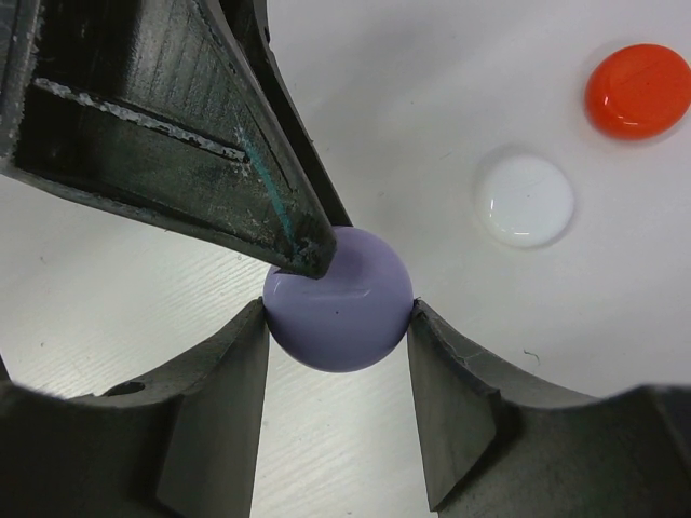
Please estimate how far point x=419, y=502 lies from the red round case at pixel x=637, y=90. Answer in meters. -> around 0.247m
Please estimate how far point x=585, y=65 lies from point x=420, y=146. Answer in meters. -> around 0.102m
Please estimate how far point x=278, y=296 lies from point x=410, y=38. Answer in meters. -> around 0.202m
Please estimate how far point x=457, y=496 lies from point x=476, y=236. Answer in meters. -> around 0.175m
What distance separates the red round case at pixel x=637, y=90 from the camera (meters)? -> around 0.212m
